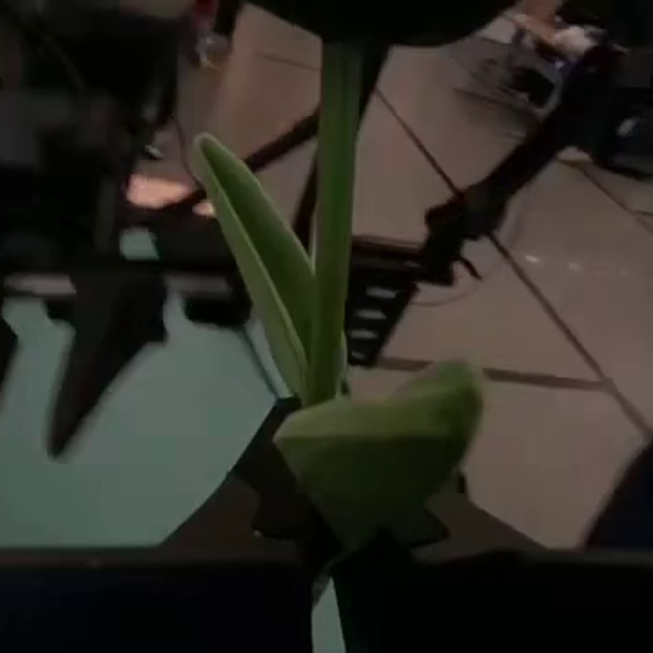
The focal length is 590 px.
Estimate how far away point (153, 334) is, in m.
0.272
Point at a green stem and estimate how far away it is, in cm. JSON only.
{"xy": [331, 318], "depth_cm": 9.5}
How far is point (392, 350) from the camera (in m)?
2.303
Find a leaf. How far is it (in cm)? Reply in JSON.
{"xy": [370, 452], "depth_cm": 6.9}
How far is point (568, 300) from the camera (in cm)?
313.5
